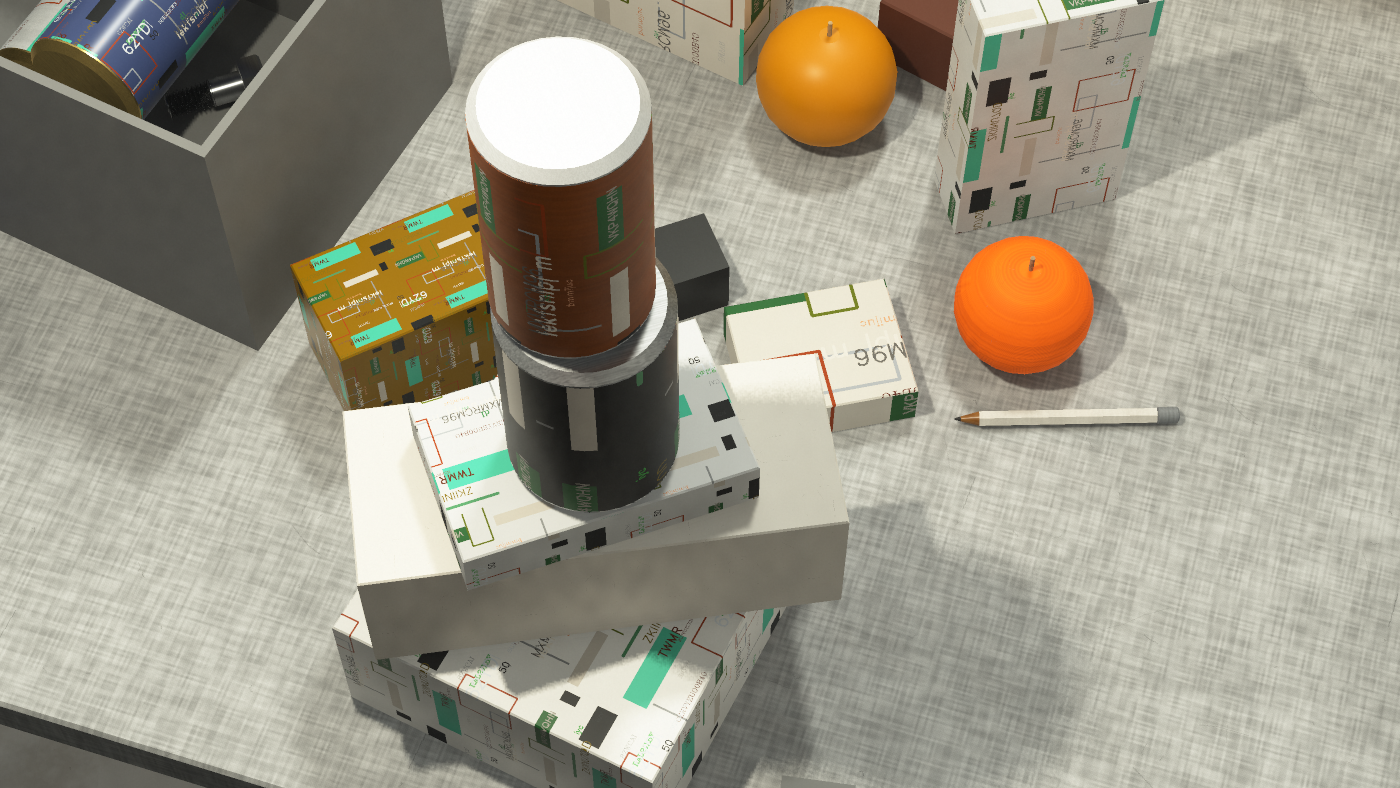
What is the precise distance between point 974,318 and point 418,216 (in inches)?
11.26

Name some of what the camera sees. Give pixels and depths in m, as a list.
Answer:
- pencil (1073, 416): 1.295 m
- cube (694, 265): 1.308 m

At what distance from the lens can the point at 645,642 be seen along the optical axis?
1.152m

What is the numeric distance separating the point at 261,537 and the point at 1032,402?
40.0 centimetres

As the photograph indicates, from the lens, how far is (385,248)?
4.157 feet

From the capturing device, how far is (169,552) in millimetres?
1262

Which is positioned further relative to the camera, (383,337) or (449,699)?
(383,337)

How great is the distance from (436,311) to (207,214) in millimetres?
120

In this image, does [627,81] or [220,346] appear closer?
[627,81]

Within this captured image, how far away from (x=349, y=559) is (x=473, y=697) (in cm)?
15.1

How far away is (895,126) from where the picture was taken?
140.0 cm

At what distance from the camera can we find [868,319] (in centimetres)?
130.2

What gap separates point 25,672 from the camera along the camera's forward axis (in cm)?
122.8

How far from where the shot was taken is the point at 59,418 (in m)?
1.302

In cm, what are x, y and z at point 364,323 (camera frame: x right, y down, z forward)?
(-16.5, -3.5, 124.4)

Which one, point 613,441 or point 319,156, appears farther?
point 319,156

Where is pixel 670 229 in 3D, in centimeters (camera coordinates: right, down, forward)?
(-1.5, -8.6, 132.0)

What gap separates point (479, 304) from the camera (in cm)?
125.2
